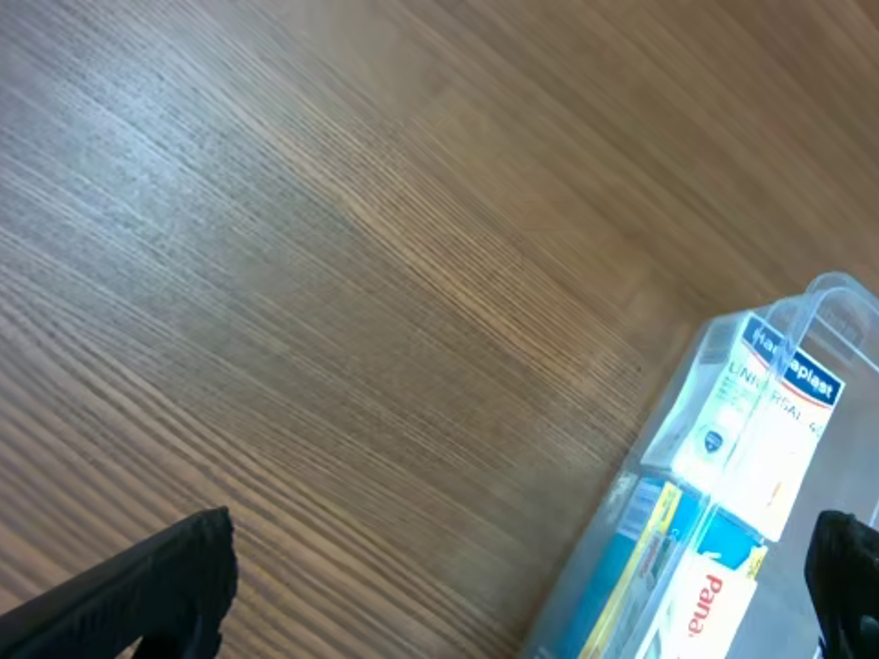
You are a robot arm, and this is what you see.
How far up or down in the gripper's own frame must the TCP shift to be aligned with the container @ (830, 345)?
8.6 centimetres down
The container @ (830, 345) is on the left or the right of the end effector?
Right
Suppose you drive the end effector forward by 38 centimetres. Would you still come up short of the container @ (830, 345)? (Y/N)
N
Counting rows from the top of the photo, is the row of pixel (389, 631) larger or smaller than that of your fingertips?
Larger
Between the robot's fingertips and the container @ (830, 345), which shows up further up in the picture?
The container @ (830, 345)
